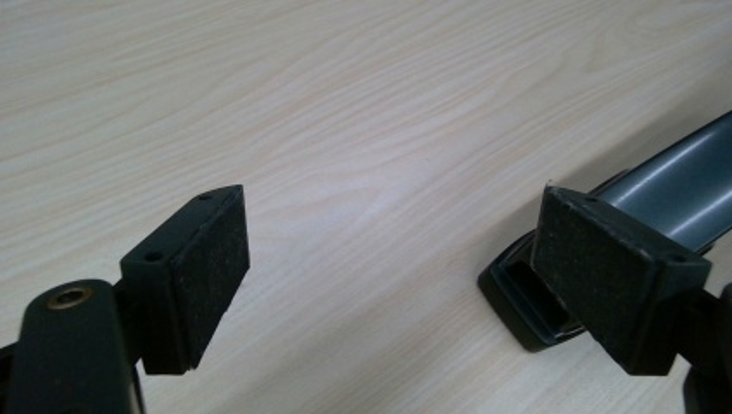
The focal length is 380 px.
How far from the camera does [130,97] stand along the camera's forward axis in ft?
0.80

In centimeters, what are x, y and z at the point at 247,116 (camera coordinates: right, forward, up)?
(-7.6, 24.2, 5.9)

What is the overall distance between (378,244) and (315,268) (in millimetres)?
37

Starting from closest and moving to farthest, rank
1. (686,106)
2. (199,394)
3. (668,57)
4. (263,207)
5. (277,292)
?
(199,394), (277,292), (263,207), (686,106), (668,57)

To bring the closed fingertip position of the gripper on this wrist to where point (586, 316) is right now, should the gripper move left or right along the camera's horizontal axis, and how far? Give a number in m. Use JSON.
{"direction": "right", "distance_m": 0.040}

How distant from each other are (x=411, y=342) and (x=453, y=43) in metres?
0.23

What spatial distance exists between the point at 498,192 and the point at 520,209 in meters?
0.02

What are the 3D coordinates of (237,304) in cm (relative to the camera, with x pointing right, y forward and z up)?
(-6.3, 18.2, -4.7)

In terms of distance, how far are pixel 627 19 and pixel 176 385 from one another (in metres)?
0.43

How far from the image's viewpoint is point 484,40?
29.7cm

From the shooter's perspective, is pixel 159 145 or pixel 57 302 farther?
pixel 159 145

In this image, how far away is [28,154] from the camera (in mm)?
216

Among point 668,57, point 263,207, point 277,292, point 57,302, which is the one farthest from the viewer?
point 668,57

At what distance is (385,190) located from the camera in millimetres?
221

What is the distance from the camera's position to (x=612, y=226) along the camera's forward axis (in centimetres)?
7.8

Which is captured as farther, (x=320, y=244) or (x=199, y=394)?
(x=320, y=244)

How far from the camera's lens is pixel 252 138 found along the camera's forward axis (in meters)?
0.23

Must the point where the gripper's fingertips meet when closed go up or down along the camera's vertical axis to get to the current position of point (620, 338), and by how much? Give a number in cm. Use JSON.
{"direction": "down", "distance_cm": 1.9}

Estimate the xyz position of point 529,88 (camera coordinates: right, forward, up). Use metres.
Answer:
(0.119, 0.273, 0.087)

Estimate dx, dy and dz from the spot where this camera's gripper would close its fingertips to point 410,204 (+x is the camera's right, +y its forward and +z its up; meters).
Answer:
(0.016, 0.104, 0.009)

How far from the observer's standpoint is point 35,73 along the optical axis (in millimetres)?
247

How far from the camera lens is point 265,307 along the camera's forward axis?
183 millimetres

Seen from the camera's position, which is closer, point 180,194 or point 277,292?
point 277,292

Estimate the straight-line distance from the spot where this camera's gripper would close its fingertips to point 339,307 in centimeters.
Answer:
8.6

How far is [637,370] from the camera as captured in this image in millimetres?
72

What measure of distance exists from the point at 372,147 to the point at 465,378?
5.49 inches

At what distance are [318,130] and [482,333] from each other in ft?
0.50
